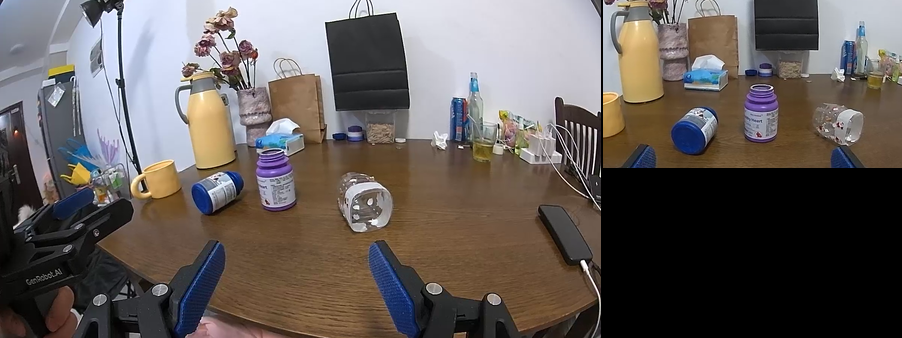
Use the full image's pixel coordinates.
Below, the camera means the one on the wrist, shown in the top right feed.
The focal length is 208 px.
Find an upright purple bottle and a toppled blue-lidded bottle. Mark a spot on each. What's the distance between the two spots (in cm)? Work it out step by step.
Upright purple bottle: pixel (761, 113), depth ≈ 36.1 cm
Toppled blue-lidded bottle: pixel (695, 130), depth ≈ 32.1 cm
Gap in the image plane ≈ 11.0 cm
Depth gap = 36.1 − 32.1 = 4.0 cm
Total distance = √(gap in the image plane² + depth gap²) = √(11.0² + 4.0²) = 11.7 cm
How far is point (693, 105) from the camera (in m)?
0.571
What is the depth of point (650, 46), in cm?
57.3
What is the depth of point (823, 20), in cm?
88.4
